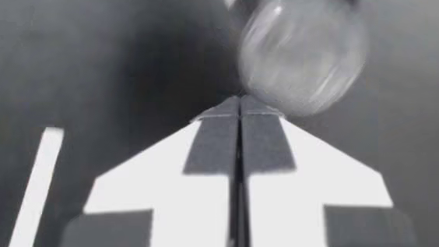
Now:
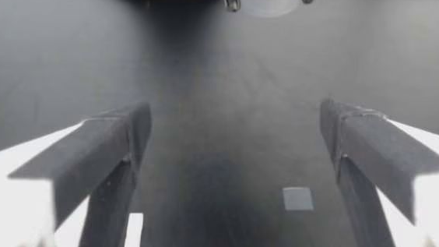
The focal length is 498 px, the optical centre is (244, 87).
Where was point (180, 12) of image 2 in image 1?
out of view
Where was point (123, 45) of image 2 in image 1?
out of view
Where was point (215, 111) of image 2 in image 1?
[179, 1]
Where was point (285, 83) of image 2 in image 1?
out of view
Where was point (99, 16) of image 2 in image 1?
out of view
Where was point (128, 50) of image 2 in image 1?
out of view
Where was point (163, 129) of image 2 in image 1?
[104, 15]
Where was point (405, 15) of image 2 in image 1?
out of view
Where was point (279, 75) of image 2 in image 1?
out of view
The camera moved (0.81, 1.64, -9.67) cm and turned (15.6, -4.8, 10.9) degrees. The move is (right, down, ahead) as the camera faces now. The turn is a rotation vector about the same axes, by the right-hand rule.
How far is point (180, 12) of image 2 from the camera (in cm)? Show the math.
In image 1: out of view, so can't triangulate
Estimated depth ~ 49.1 cm
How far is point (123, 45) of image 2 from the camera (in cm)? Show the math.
In image 1: out of view, so can't triangulate
Estimated depth ~ 44.5 cm
